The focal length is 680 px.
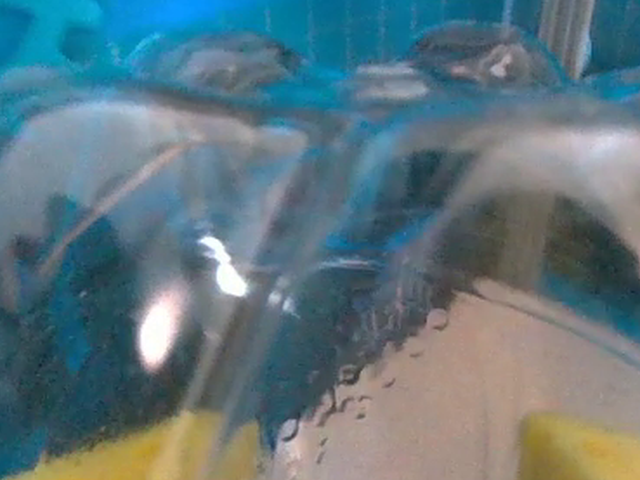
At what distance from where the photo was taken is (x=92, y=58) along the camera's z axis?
1.292ft

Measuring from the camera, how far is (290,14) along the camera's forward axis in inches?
18.54

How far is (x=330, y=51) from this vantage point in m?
0.509

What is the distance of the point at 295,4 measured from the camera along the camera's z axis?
0.471 meters

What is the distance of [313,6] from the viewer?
1.576 feet

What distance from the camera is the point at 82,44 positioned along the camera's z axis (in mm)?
386
